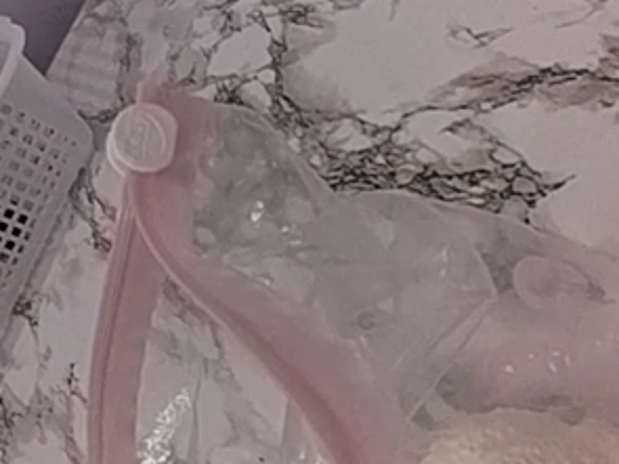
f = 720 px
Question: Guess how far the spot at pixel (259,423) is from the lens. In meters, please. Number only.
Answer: 0.354

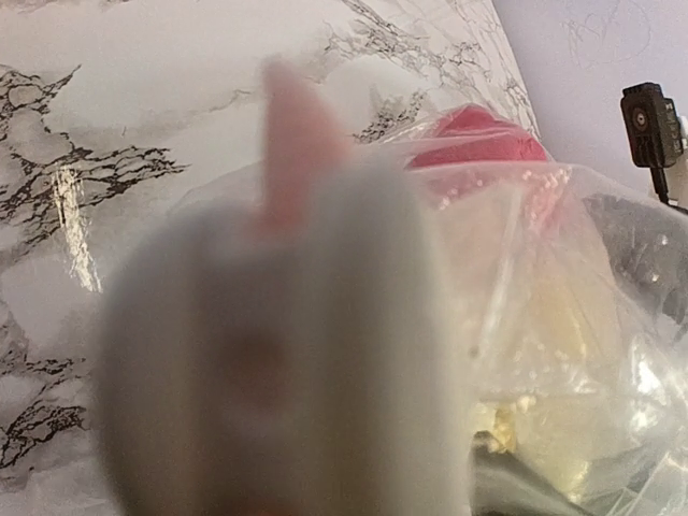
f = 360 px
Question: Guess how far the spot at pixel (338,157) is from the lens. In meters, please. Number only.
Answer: 0.173

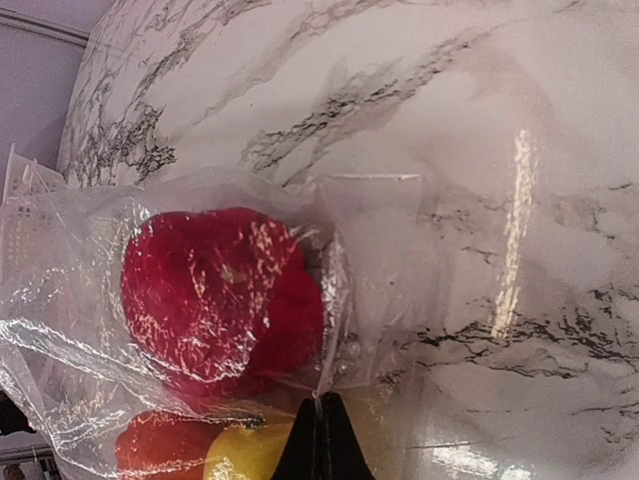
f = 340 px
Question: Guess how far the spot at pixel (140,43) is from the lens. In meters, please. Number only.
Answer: 0.305

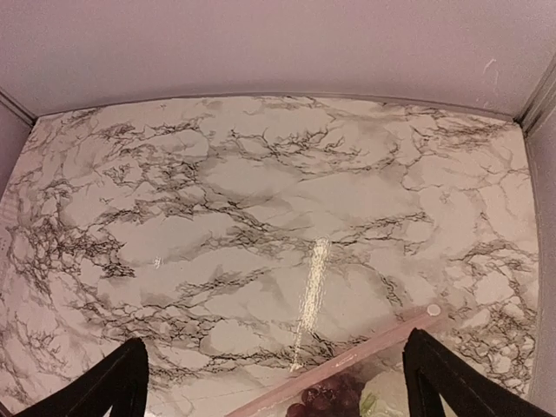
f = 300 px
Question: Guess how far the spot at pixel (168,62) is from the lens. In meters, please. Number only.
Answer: 0.448

